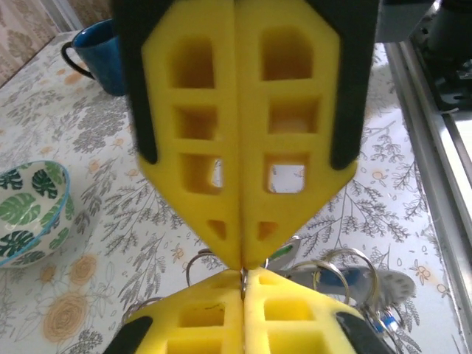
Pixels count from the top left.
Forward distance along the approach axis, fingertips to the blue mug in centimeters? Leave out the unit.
36.3
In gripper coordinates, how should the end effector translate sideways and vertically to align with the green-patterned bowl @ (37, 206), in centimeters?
23.0 to the left, 9.7 down
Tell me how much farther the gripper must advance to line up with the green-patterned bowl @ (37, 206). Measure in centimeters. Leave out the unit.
20.5
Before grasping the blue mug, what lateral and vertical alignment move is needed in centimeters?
20.2 to the left, 5.4 up
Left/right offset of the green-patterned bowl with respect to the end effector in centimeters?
23.0 to the left
